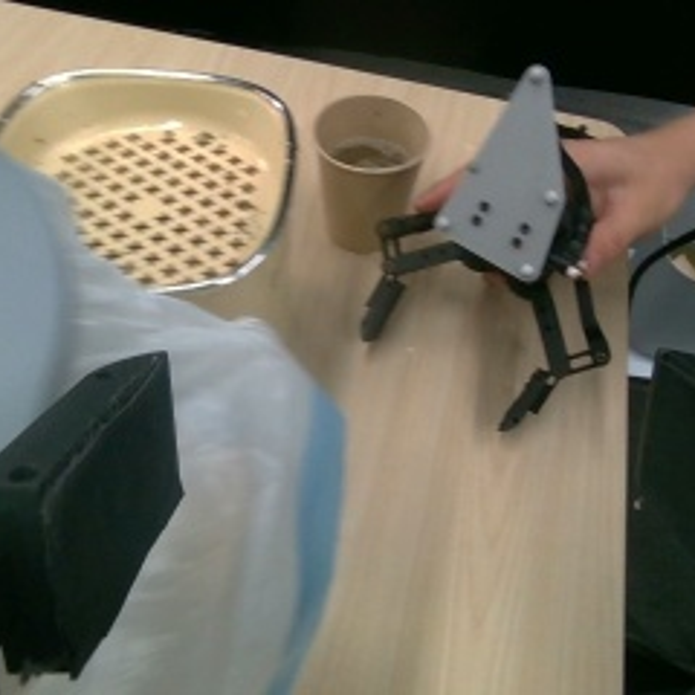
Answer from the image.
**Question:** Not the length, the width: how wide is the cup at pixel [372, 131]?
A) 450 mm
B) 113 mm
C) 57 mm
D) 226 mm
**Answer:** C

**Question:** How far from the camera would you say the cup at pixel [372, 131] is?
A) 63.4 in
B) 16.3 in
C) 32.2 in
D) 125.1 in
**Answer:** B

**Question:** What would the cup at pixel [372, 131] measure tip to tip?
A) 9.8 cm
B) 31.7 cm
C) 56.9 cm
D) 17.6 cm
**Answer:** A

